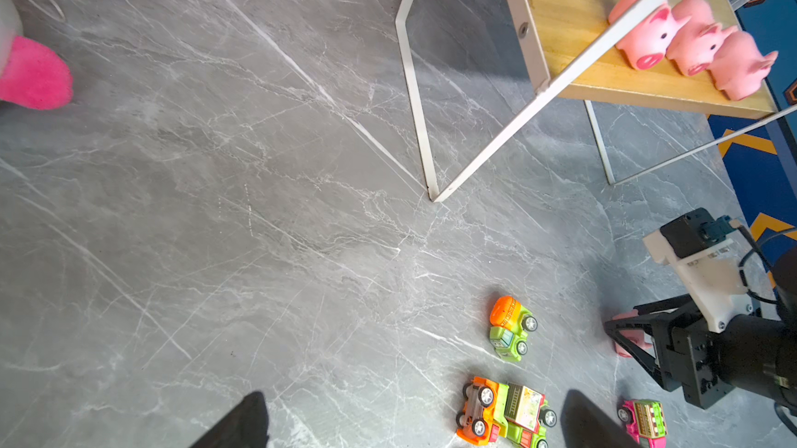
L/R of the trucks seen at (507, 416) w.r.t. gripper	right
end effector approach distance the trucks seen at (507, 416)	10.9 centimeters
